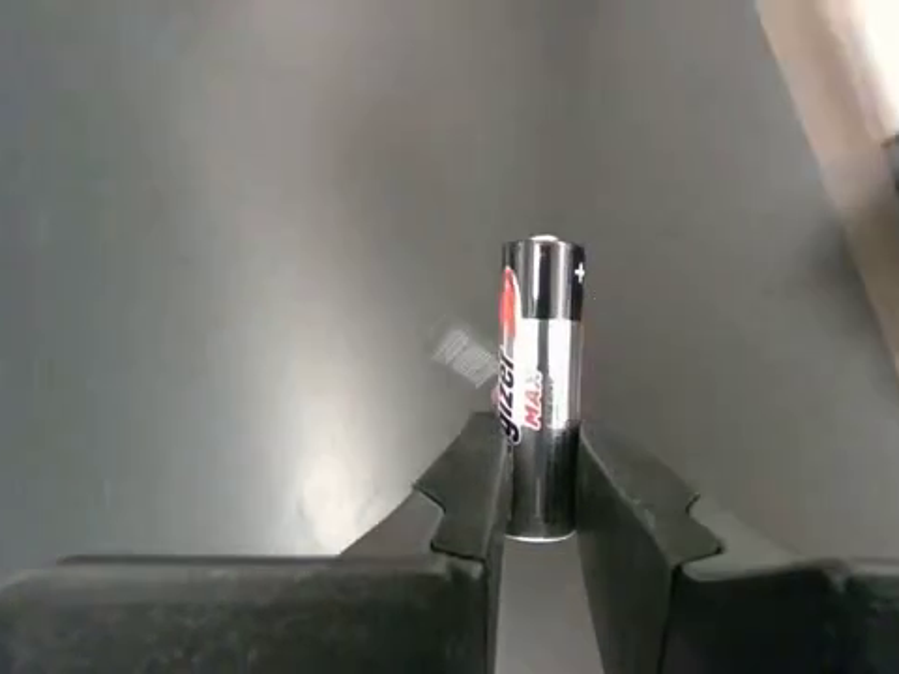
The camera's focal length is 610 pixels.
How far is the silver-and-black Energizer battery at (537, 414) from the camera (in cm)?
10.7
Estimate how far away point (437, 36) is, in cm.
28.1
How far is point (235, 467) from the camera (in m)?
0.240
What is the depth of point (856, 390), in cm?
24.0
